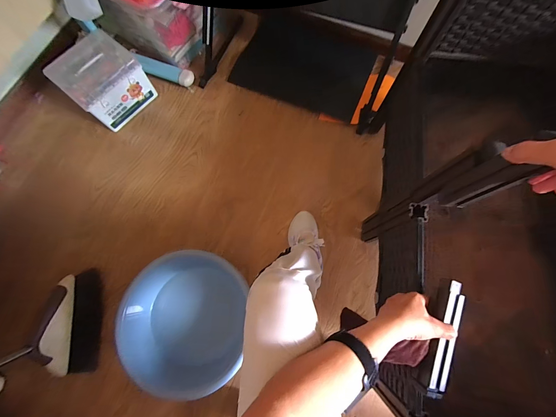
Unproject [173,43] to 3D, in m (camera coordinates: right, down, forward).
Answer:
(-0.388, -0.613, 0.939)

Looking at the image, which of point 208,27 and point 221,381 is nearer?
point 221,381

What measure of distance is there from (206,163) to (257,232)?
31.9cm

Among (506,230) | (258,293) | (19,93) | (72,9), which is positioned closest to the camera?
(258,293)

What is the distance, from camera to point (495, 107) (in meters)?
0.687

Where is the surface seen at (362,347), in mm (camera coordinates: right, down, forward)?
(110, 180, 327)

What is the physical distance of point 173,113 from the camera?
3.311ft

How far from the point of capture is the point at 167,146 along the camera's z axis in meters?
0.971

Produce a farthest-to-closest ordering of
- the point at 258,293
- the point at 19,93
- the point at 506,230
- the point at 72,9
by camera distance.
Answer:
the point at 19,93 > the point at 72,9 > the point at 506,230 > the point at 258,293

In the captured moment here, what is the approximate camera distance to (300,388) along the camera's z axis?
0.282m

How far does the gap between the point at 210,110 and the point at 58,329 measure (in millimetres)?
853

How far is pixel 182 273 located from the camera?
72.6 centimetres

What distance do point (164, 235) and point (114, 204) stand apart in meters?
0.207

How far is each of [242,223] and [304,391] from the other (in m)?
0.638

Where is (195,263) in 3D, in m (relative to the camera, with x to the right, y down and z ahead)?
(-0.236, 0.156, 0.721)

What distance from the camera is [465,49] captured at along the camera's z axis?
24.12 inches

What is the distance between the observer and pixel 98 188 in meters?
0.883

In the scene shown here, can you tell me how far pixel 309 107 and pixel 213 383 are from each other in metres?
0.976

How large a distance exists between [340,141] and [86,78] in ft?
2.982

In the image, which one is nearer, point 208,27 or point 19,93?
point 208,27

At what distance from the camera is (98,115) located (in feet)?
2.878

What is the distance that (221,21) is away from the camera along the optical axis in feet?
3.392

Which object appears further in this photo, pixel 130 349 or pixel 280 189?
pixel 280 189
